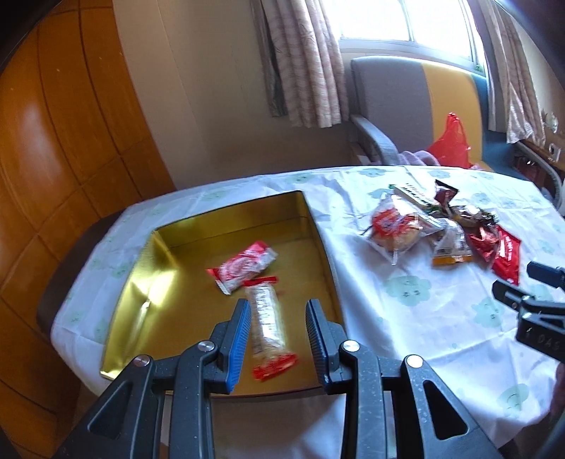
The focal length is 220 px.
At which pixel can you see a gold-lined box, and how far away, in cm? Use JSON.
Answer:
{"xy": [159, 268], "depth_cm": 34.7}

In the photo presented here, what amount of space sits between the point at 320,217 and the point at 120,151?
147.9 cm

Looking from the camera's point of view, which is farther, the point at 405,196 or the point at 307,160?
the point at 307,160

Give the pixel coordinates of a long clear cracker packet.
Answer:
(267, 325)

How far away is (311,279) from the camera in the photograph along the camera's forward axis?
0.270 meters

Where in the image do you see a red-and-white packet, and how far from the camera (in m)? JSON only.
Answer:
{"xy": [244, 267], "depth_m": 0.287}

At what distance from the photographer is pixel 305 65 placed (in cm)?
75.3

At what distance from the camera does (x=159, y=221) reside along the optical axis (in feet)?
1.616

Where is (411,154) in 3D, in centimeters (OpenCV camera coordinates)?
(48.1, -33.0, 62.3)

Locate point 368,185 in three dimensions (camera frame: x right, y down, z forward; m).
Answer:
(0.184, -0.123, 0.404)

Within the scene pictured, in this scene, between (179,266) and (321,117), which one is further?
(321,117)

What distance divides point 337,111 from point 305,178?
76.4cm

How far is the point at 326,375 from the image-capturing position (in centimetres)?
6.4

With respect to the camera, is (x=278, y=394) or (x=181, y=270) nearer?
(x=278, y=394)

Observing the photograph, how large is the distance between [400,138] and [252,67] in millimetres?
951

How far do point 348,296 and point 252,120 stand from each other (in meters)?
1.364

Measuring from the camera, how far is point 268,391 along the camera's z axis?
0.180 metres

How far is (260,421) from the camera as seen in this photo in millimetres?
157

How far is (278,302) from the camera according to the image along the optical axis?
0.256 metres

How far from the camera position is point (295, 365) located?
19.4cm
